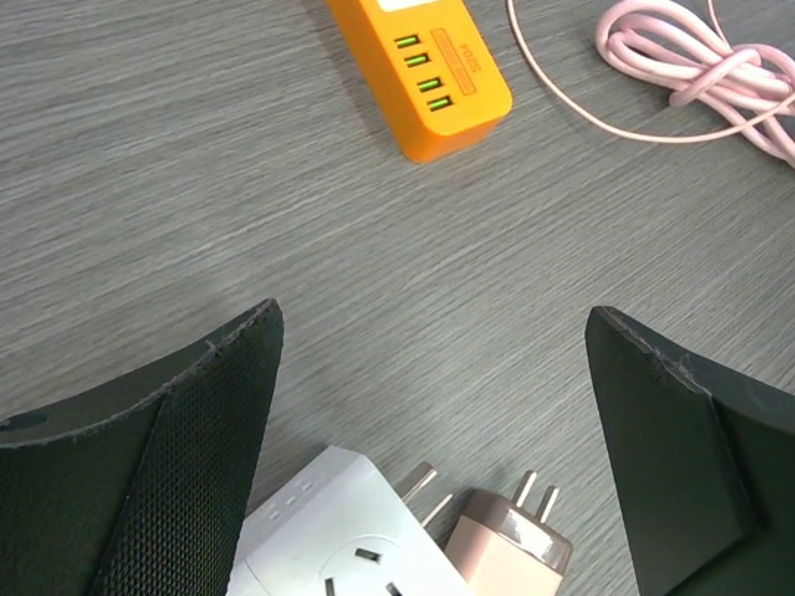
Prompt: Would the adapter seen at (414, 38) remain out of reach after the fingertips travel 20 cm straight toward it? Reply YES or NO.
Response: NO.

Prompt: To get to the adapter seen at (414, 38), does the plug seen at (505, 549) need to travel up or down in the frame?
Response: up

Prompt: Image-frame direction for moving the plug seen at (505, 549) into line with the gripper: left or right?
Response: left

